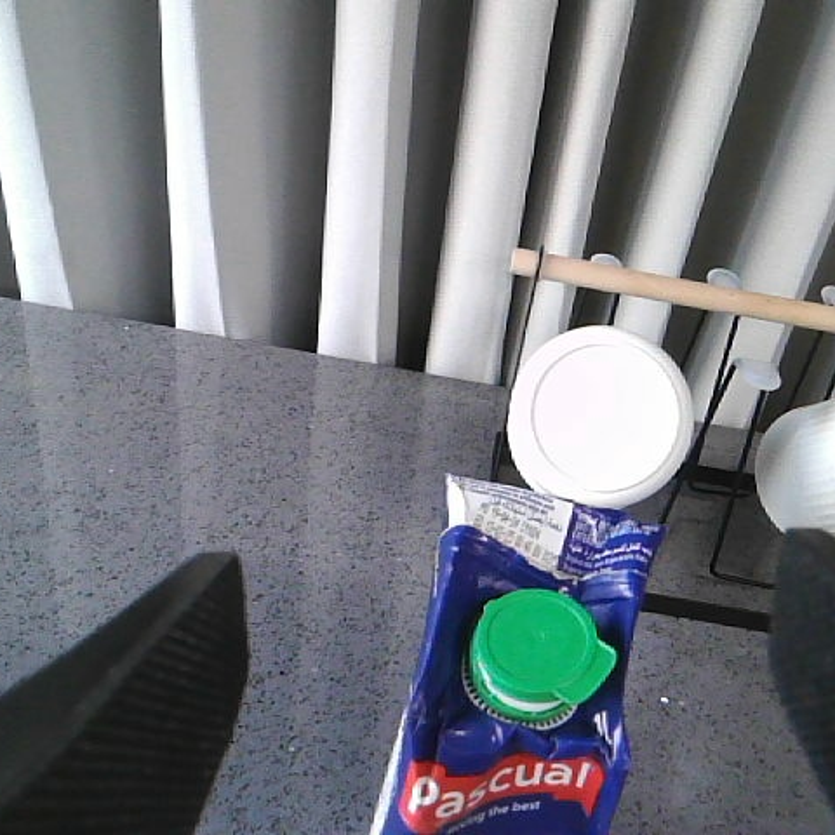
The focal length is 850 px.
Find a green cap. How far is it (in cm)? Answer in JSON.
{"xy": [540, 660], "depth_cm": 21.1}
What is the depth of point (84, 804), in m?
0.069
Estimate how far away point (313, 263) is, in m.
0.638
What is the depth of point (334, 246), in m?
0.593
